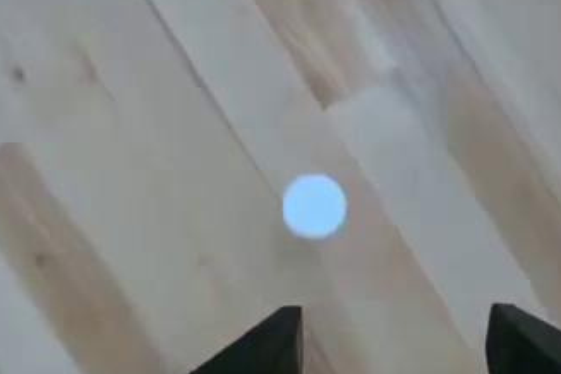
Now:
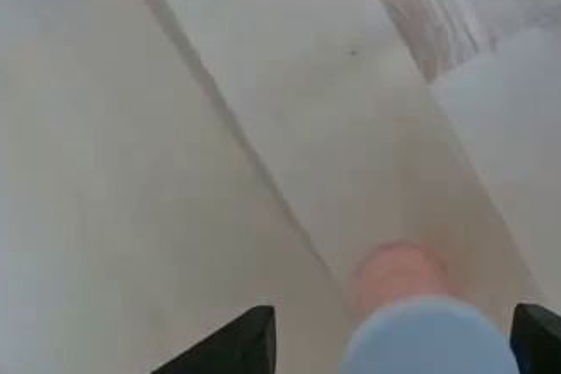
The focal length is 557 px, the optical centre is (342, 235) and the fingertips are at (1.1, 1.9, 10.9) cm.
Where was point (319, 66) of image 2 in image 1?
[273, 103]
